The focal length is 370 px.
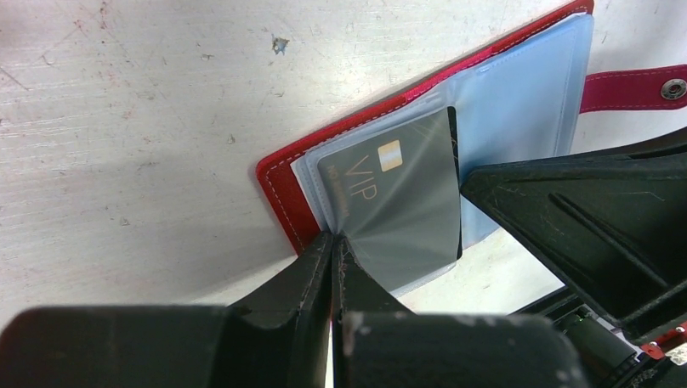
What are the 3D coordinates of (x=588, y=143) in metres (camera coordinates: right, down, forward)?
(0.151, -0.031, 0.225)

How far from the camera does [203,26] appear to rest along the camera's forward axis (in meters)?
0.093

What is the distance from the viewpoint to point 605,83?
6.97 inches

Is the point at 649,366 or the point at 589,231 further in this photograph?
the point at 649,366

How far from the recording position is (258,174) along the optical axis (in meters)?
0.123

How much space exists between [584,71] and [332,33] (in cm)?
13.3

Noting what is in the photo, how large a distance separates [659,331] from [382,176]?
11.5 cm

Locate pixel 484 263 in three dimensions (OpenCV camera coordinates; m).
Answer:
(0.091, 0.045, 0.237)

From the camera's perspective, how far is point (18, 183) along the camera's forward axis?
9.1 centimetres

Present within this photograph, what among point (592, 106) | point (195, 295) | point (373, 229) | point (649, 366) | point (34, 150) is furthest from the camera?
point (649, 366)

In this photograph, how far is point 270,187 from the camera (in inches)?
5.01

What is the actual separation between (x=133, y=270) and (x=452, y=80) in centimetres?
13.2

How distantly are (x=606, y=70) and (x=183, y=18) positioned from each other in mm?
208

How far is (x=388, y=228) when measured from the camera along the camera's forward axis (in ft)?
0.531

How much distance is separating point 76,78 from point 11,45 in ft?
0.040

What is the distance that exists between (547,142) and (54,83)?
0.646ft

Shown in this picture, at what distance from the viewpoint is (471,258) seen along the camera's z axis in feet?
0.738

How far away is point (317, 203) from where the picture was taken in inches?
5.45

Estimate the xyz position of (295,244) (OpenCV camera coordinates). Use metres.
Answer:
(-0.019, 0.020, 0.146)

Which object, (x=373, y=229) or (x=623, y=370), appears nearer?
(x=373, y=229)

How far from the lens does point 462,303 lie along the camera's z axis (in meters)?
0.257

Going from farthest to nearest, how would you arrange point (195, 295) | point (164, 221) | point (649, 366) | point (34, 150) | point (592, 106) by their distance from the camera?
1. point (649, 366)
2. point (592, 106)
3. point (195, 295)
4. point (164, 221)
5. point (34, 150)
